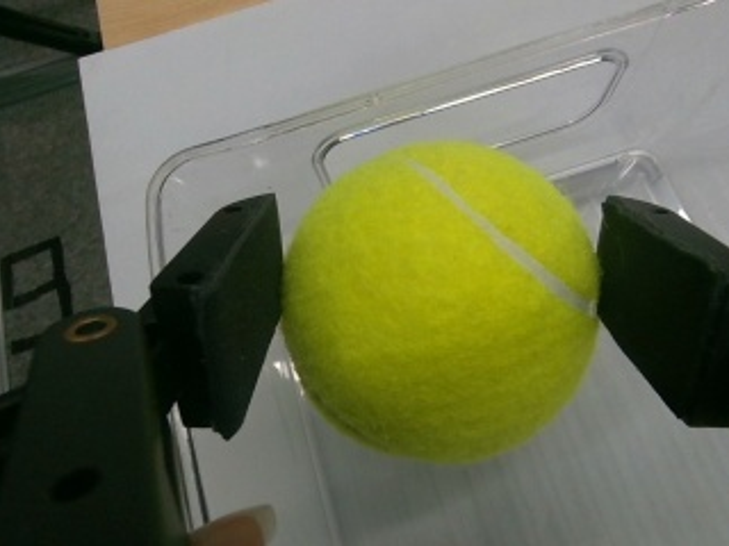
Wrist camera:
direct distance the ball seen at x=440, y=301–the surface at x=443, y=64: 0.15 m
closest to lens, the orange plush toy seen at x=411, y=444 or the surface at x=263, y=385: No orange plush toy in view
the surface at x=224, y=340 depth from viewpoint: 0.08 m
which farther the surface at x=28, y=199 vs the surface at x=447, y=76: The surface at x=28, y=199
